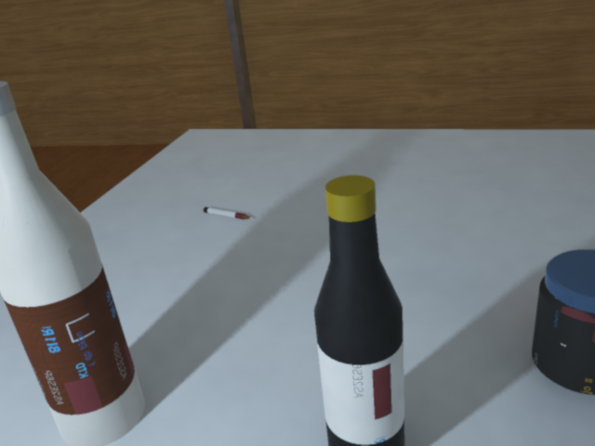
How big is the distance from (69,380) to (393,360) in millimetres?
254

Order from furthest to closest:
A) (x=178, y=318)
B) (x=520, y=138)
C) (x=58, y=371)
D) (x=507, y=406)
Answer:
(x=520, y=138), (x=178, y=318), (x=507, y=406), (x=58, y=371)

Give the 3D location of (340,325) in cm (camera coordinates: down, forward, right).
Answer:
(6.6, 36.3, 2.8)

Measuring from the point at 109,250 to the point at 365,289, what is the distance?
1.716 feet

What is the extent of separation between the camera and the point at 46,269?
39.7 centimetres

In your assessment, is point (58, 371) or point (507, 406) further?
point (507, 406)

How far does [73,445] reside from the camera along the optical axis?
0.48m

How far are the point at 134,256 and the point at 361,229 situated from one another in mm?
492

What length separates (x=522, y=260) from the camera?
0.66 m

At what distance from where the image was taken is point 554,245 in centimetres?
68.1

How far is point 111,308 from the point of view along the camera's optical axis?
0.46m

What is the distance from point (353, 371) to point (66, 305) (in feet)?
0.70

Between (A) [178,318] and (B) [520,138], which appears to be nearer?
(A) [178,318]

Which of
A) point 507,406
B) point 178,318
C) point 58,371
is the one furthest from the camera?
point 178,318

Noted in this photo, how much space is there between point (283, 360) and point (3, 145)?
0.32 meters

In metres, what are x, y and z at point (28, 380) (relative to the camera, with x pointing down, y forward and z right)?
(0.158, 0.561, -0.270)

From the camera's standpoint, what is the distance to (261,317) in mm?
615

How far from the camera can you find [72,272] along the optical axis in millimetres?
410

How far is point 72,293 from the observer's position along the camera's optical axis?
0.41 m

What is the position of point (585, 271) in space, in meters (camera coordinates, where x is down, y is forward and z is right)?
(0.040, 0.465, 0.233)

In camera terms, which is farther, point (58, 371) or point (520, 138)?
point (520, 138)

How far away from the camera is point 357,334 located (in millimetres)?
360

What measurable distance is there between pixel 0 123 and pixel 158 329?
1.011 ft
